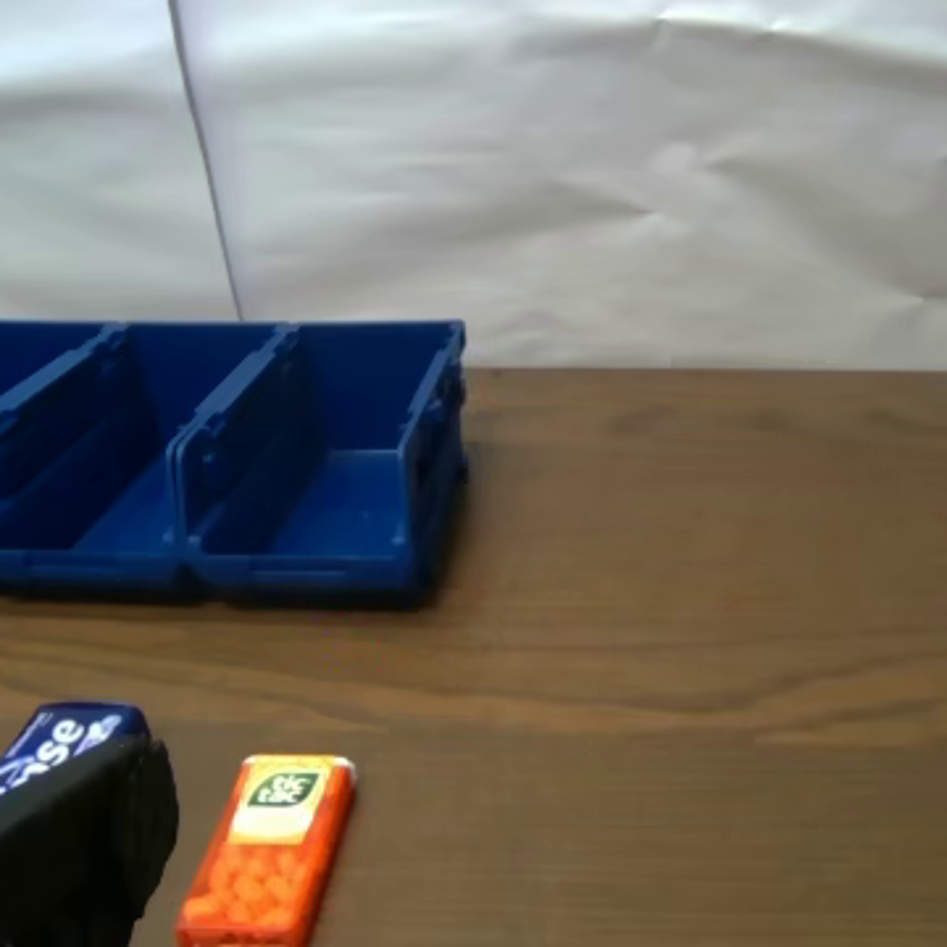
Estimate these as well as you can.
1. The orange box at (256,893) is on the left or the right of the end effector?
I'm going with left.
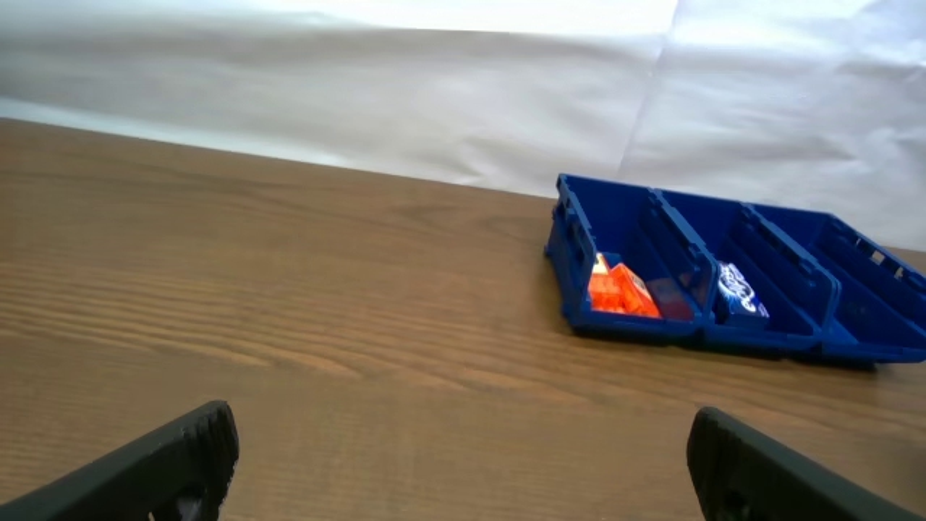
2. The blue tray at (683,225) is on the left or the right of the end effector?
I'm going with right.
